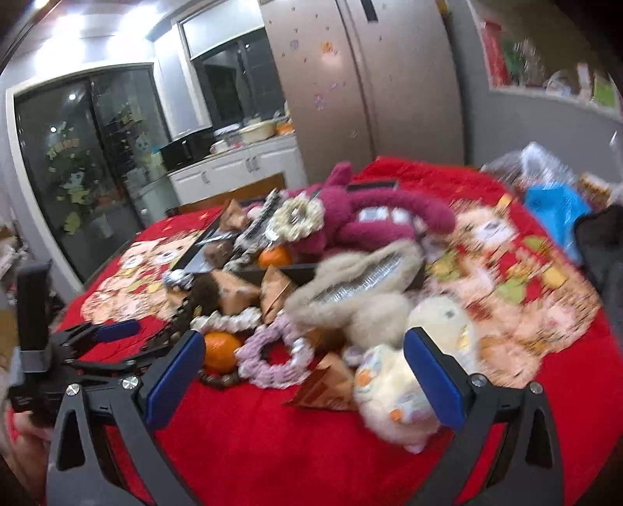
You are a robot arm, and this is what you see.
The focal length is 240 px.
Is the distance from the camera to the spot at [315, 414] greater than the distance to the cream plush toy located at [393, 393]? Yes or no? yes
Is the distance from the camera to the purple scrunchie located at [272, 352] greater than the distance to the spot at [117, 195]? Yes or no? no
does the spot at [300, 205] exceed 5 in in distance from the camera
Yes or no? yes
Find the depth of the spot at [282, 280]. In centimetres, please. 22.6 cm
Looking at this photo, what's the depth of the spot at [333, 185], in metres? 0.313 m
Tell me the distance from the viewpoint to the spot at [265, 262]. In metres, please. 0.266 m
